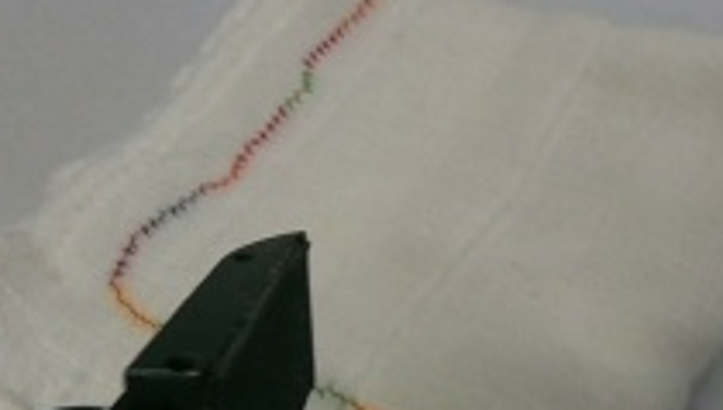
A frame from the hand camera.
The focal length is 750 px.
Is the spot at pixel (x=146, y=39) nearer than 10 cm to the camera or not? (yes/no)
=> no
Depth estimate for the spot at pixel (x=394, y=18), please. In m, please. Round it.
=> Maybe 0.19 m.
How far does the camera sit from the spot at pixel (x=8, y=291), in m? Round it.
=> About 0.17 m.
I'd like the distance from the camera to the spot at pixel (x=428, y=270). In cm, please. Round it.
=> 14 cm or so.
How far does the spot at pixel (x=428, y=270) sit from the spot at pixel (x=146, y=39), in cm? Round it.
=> It's about 13 cm.
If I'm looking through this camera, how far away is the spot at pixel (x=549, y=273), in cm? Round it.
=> It's about 14 cm away.
